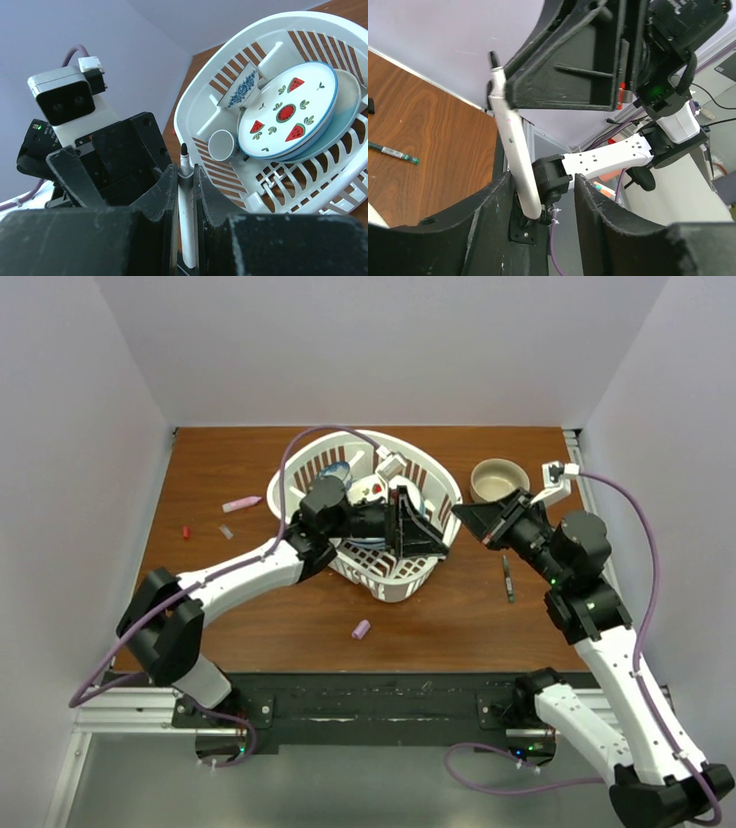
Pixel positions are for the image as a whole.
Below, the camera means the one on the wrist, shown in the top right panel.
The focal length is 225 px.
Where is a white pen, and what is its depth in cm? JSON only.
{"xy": [513, 146], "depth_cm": 12.4}
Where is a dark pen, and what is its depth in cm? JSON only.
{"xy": [394, 152], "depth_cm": 38.3}
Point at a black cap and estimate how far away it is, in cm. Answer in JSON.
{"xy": [371, 105], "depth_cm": 40.2}
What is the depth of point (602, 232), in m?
0.066
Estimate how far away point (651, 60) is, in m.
0.228
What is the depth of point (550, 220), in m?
0.544
